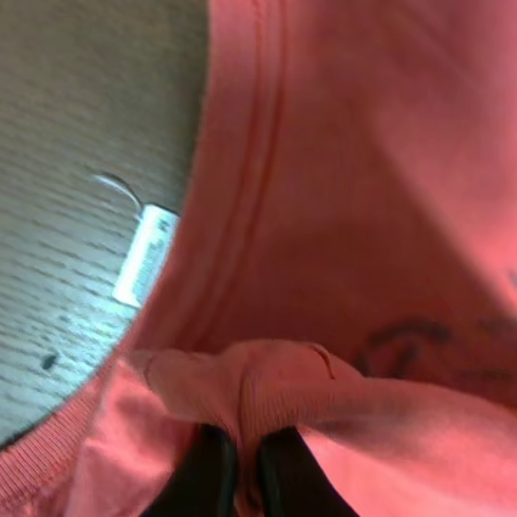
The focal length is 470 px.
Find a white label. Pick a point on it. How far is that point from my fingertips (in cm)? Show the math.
Where the fingertips would meet: pixel (243, 424), depth ≈ 9.5 cm
White label: pixel (150, 246), depth ≈ 14.5 cm
Ahead = object depth − fingertip depth = 14.5 − 9.5 = 5.0 cm
Right of the fingertips ≈ -3.0 cm
Down from the fingertips ≈ -3.8 cm
Distance = √(ahead² + right² + down²) = √(5.0² + (-3.0)² + (-3.8)²) = 7.0 cm
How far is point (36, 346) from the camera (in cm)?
15.0
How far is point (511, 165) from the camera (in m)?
0.146
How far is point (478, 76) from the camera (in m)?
0.140
